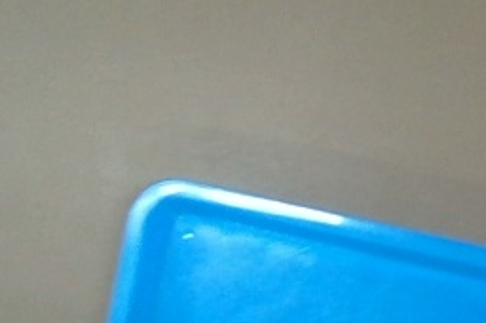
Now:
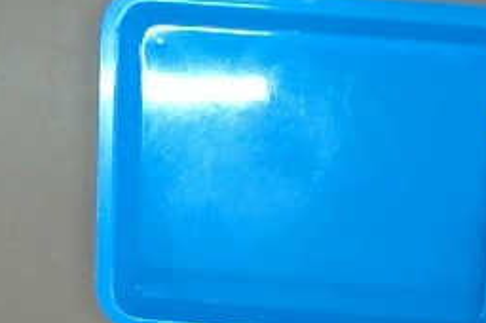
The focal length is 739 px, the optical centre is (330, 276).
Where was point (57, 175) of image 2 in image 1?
out of view
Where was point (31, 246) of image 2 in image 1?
out of view
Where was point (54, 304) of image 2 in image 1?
out of view
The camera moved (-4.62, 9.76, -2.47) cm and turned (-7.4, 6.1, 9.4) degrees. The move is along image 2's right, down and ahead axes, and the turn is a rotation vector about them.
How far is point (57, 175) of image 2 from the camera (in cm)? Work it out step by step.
In image 1: out of view, so can't triangulate
Estimated depth ~ 58.8 cm
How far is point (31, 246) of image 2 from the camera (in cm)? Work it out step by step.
In image 1: out of view, so can't triangulate
Estimated depth ~ 59.9 cm
